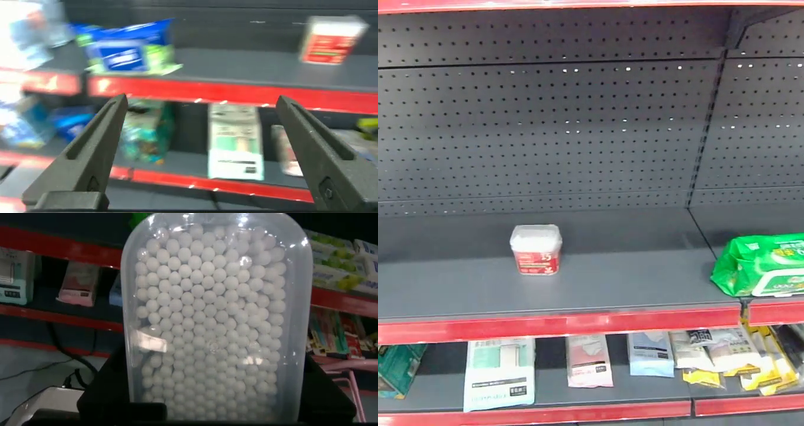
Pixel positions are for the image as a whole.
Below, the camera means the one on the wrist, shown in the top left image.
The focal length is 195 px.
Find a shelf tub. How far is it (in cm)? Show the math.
Position in the image: (329, 40)
Edges: (333, 16), (333, 64)
Size in pixels = 64 - 16 = 48 px
Actual size ~ 9.6 cm
Depth = focal length * actual size / size in pixels = 195 * 9.6 / 48 = 39.0 cm
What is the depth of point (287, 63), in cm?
41.4
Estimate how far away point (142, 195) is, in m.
1.033
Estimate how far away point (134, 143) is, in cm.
66.6
